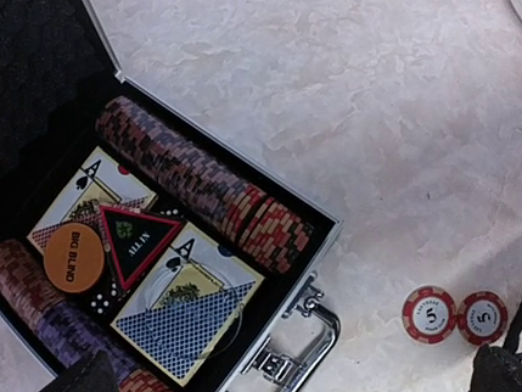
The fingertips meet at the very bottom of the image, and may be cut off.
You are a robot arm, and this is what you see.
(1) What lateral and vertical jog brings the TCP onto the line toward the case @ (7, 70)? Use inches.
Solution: 6.6 inches left, then 1.7 inches up
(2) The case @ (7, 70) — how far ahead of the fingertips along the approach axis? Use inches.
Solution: 6.3 inches
